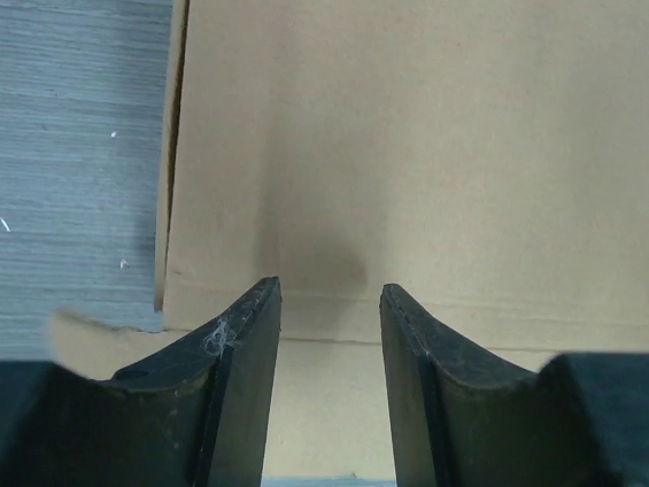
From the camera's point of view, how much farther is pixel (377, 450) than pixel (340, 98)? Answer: 3.2 cm.
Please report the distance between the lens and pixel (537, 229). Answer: 18.6 cm.
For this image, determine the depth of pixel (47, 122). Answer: 20.9 cm.
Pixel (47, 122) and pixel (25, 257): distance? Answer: 6.9 cm.
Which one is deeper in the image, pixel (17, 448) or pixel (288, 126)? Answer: Pixel (288, 126).
